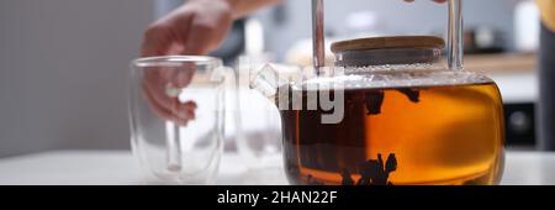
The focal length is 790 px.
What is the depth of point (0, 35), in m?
0.89
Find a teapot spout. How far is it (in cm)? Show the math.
Location: (273, 79)
Endpoints: (249, 85), (300, 71)
Span in the image = √((300 − 249)² + (85 − 71)²) = 53 px
Real span ≈ 4.0 cm
Distance from the camera = focal length × real span ÷ span in the image = 790 × 4.0 ÷ 53 = 59.6 cm
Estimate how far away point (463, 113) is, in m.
0.53
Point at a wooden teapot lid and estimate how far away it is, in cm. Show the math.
Location: (389, 43)
Endpoints: (332, 46), (444, 41)
Span in the image = √((444 − 332)² + (46 − 41)²) = 112 px
Real span ≈ 7.8 cm
Distance from the camera = focal length × real span ÷ span in the image = 790 × 7.8 ÷ 112 = 55.0 cm
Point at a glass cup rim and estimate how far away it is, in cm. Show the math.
Location: (178, 61)
Endpoints: (132, 62), (221, 61)
Span in the image = √((221 − 132)² + (62 − 61)²) = 89 px
Real span ≈ 7.3 cm
Distance from the camera = focal length × real span ÷ span in the image = 790 × 7.3 ÷ 89 = 64.8 cm
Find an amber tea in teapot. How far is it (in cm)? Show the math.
Location: (394, 120)
Endpoints: (283, 117), (502, 120)
Span in the image = √((502 − 283)² + (120 − 117)²) = 219 px
Real span ≈ 14.8 cm
Distance from the camera = focal length × real span ÷ span in the image = 790 × 14.8 ÷ 219 = 53.4 cm
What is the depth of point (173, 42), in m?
0.78
